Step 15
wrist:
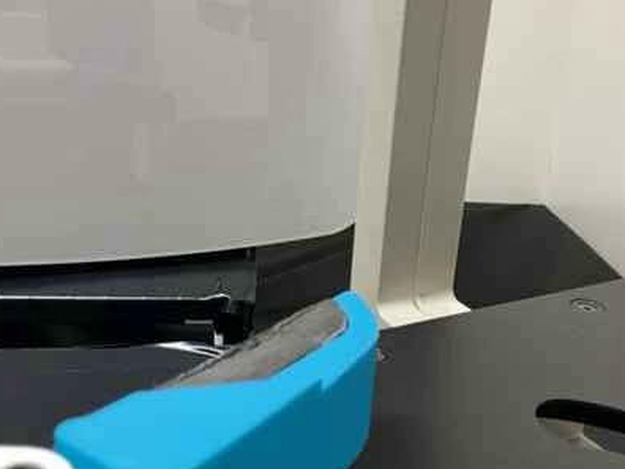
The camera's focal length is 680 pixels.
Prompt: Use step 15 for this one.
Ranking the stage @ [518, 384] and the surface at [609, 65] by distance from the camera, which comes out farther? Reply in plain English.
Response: Looks like the surface at [609, 65].

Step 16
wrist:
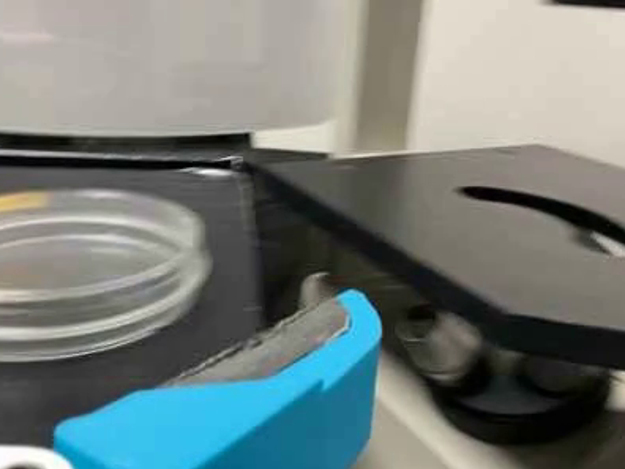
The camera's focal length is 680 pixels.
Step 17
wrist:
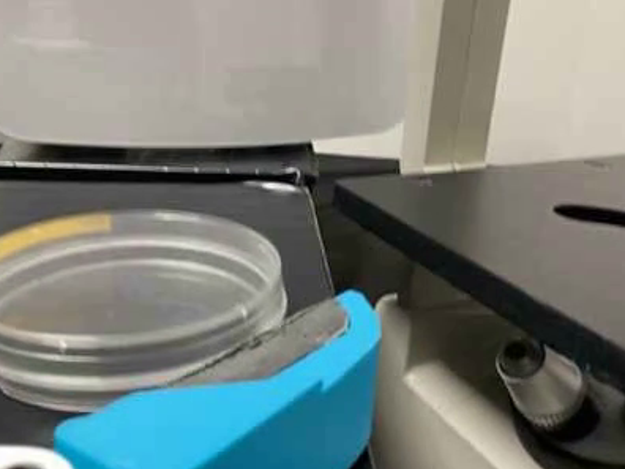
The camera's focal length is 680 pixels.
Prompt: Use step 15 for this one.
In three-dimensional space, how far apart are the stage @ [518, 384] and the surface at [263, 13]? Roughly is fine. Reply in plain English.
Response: Roughly 20 cm.

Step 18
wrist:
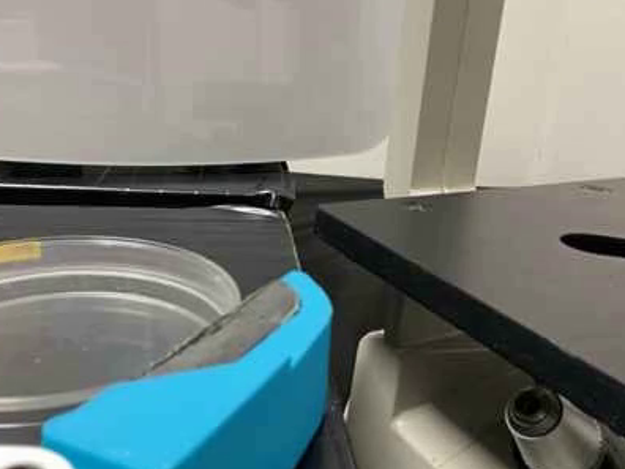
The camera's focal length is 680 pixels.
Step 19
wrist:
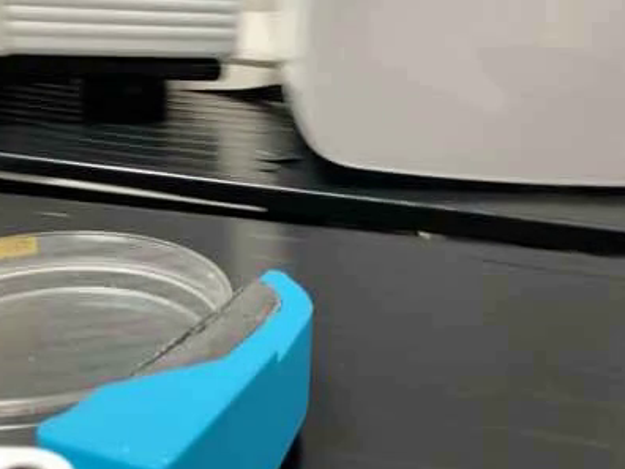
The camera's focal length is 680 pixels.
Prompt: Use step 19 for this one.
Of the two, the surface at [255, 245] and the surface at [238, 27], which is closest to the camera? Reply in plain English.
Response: The surface at [255, 245], it seems.

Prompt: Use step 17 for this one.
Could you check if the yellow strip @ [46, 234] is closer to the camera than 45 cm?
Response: Yes.

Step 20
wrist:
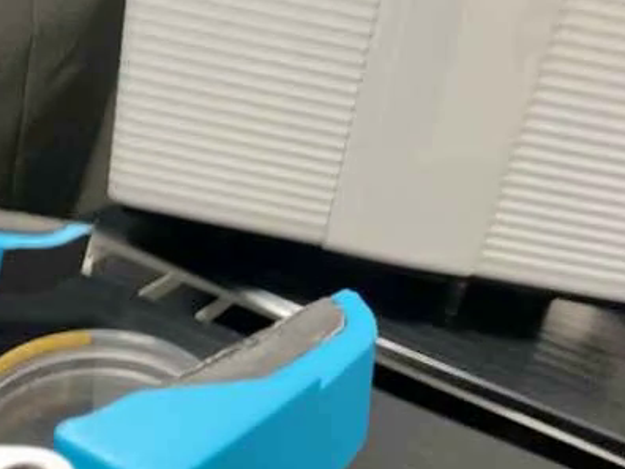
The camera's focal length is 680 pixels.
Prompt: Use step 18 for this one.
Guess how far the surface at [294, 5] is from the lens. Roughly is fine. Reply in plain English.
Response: The camera is 37 cm from the surface at [294, 5].

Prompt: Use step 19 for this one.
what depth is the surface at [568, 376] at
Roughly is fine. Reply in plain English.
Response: Maybe 21 cm.

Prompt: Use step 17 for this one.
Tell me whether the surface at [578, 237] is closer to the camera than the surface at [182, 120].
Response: Yes.

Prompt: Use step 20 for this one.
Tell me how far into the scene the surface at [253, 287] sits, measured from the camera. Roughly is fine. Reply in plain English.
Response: Approximately 43 cm.

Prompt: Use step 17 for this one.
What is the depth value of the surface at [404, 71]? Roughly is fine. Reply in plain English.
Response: Maybe 43 cm.

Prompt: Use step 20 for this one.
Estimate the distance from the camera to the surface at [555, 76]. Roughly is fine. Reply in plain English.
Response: Estimated at 38 cm.

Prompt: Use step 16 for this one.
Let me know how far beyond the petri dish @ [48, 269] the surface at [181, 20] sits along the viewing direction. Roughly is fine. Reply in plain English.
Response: Estimated 18 cm.

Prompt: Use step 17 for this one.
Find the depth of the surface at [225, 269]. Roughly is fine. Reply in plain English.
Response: The surface at [225, 269] sits about 24 cm away.

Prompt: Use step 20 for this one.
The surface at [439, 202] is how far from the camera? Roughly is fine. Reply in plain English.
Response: It's 40 cm away.

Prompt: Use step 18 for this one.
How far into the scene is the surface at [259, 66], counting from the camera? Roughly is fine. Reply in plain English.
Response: Estimated at 38 cm.

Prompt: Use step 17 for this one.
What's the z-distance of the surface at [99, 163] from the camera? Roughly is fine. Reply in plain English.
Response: 40 cm, roughly.

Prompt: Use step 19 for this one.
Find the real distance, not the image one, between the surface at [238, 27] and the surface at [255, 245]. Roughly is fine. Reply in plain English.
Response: It comes to 18 cm.

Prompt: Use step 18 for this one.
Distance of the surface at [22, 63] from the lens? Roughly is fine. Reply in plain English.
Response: The depth is 35 cm.

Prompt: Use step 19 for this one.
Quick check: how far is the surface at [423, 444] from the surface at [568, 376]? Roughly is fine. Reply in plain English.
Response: Somewhere around 6 cm.

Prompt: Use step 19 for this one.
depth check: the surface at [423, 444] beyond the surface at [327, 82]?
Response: No.

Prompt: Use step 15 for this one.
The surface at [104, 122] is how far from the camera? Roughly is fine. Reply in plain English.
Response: 33 cm, roughly.

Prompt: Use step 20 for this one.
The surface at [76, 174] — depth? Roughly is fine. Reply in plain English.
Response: Its depth is about 80 cm.

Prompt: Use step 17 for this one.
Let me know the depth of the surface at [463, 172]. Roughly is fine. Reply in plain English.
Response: Approximately 32 cm.

